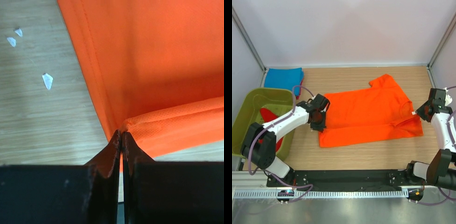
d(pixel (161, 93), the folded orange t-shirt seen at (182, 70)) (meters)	0.031
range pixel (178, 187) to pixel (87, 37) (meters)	0.148
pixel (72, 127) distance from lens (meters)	0.208
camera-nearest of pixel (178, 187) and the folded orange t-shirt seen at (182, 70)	pixel (178, 187)
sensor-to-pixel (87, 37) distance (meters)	0.154
